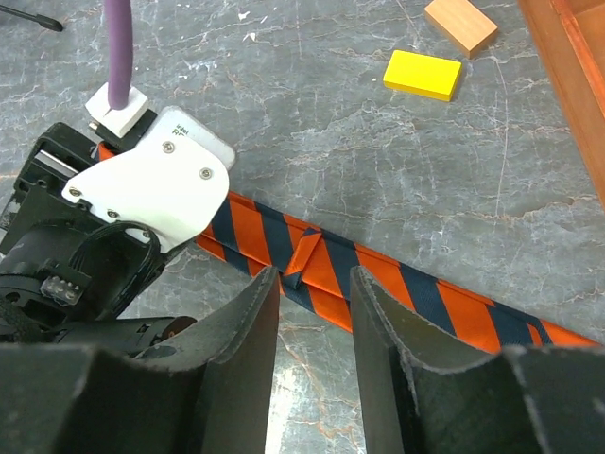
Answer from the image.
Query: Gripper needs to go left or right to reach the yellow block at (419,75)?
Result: Right.
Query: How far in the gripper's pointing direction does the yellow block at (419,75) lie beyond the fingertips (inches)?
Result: Approximately 7.3 inches.
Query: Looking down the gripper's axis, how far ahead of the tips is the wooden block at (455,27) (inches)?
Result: Approximately 8.3 inches.
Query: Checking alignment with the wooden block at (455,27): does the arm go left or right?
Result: Right.
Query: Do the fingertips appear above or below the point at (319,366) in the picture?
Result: Above.
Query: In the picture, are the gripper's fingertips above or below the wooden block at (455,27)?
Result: Below.
